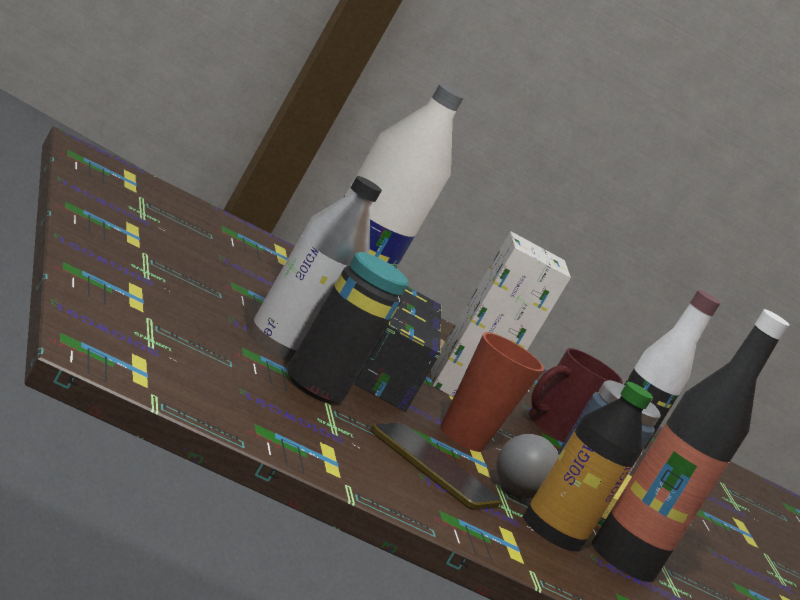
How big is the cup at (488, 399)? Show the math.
Actual size ≈ 12.6 cm
Edge pixels: (465, 447), (516, 345)
Size in pixels = √((516 - 465)² + (447 - 345)²) = 114 px
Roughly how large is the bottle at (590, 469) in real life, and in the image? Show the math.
Actual size ≈ 18.1 cm
Edge pixels: (547, 540), (641, 387)
Size in pixels = √((641 - 547)² + (540 - 387)²) = 180 px
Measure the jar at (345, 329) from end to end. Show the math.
Actual size ≈ 15.5 cm
Edge pixels: (308, 394), (385, 262)
Size in pixels = √((385 - 308)² + (394 - 262)²) = 153 px
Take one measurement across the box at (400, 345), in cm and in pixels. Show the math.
Actual size ≈ 6.2 cm
Edge pixels: (382, 336), (433, 363)
Size in pixels = √((433 - 382)² + (363 - 336)²) = 58 px
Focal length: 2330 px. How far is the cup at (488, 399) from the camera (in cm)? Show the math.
Depth = focal length × actual size / size in pixels = 2330 × 12.6 / 114 = 257.5 cm
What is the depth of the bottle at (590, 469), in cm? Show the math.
Depth = focal length × actual size / size in pixels = 2330 × 18.1 / 180 = 234.3 cm
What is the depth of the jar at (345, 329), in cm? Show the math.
Depth = focal length × actual size / size in pixels = 2330 × 15.5 / 153 = 236.0 cm
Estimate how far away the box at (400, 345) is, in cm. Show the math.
Depth = focal length × actual size / size in pixels = 2330 × 6.2 / 58 = 249.1 cm
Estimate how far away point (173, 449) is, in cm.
210.1
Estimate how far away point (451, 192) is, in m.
5.850
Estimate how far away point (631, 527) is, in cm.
237.0
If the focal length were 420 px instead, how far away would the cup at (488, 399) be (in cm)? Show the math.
Depth = focal length × actual size / size in pixels = 420 × 12.6 / 114 = 46.4 cm
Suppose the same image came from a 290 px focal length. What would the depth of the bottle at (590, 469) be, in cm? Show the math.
Depth = focal length × actual size / size in pixels = 290 × 18.1 / 180 = 29.2 cm
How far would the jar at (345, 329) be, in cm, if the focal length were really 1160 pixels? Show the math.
Depth = focal length × actual size / size in pixels = 1160 × 15.5 / 153 = 117.5 cm
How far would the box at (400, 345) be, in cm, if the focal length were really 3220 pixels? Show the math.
Depth = focal length × actual size / size in pixels = 3220 × 6.2 / 58 = 344.2 cm
